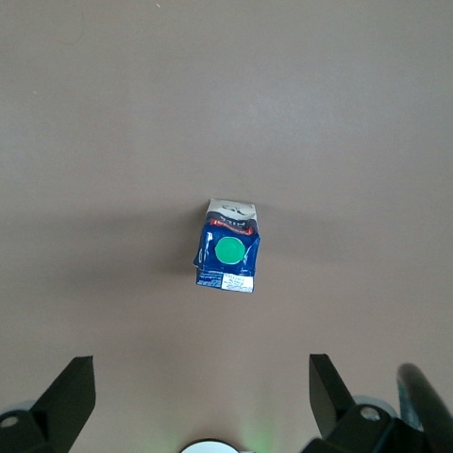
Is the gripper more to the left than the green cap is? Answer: yep
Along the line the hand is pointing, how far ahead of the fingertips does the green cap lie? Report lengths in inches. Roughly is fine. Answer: roughly 10 inches
